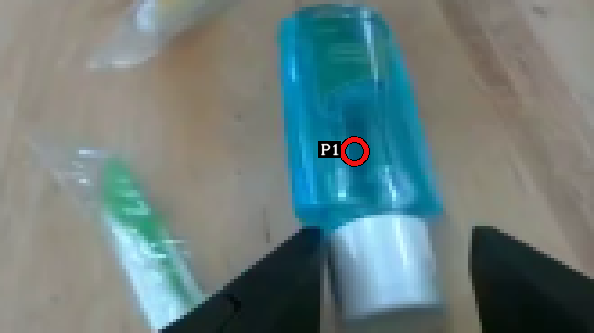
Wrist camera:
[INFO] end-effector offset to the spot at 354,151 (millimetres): left 8; up 17; forward 12
